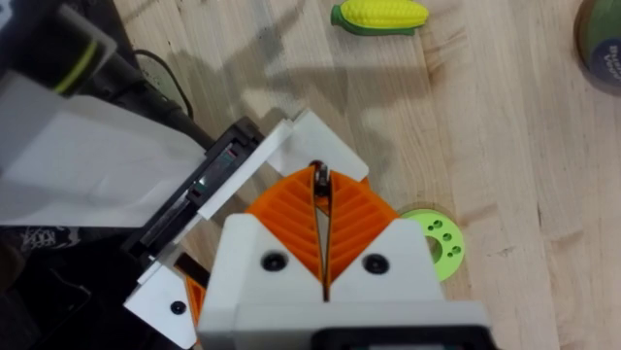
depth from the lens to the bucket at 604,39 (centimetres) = 32.1
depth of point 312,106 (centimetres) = 37.5
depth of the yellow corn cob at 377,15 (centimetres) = 32.4
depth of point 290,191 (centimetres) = 16.0
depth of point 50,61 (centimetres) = 11.2
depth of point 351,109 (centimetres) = 37.5
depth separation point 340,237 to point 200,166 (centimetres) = 6.4
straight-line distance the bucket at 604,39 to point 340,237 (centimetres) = 34.6
